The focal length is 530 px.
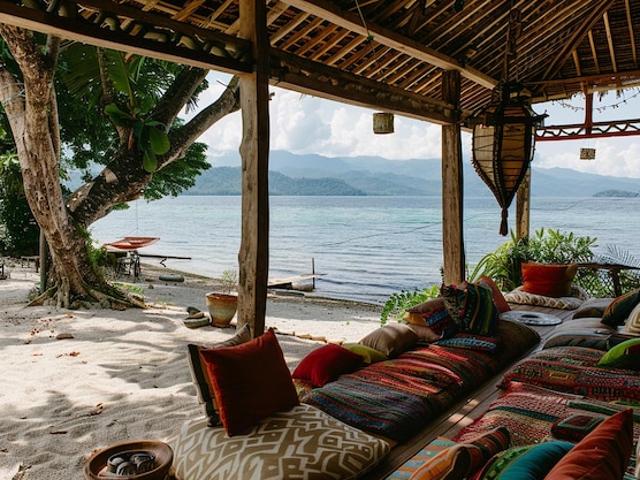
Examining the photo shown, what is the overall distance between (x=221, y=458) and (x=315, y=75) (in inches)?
126

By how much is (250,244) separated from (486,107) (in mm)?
1828

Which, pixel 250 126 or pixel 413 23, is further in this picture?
pixel 413 23

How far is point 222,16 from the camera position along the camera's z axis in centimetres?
399

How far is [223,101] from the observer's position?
8.97 meters

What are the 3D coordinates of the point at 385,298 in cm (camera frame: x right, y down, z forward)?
(198, 179, 1618)

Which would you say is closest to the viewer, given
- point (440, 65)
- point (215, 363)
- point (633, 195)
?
point (215, 363)

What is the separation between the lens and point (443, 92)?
20.4 feet

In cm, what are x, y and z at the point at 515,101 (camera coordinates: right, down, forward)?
(124, -88, 339)

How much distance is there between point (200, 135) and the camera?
354 inches

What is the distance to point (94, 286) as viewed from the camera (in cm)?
806

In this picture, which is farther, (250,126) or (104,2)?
(250,126)

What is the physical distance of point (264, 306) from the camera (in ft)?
12.2

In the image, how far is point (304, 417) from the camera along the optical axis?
2523mm

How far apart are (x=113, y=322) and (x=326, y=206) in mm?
59760

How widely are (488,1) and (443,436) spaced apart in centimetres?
430

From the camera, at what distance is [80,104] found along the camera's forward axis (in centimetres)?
1061

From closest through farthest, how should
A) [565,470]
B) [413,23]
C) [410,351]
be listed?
[565,470], [410,351], [413,23]

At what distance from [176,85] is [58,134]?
2364 millimetres

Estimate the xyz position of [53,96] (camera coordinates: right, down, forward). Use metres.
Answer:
(-3.52, -1.90, 7.00)

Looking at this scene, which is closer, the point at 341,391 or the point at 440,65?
the point at 341,391

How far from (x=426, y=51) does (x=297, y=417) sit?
3.91 meters

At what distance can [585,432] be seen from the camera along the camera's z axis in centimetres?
224
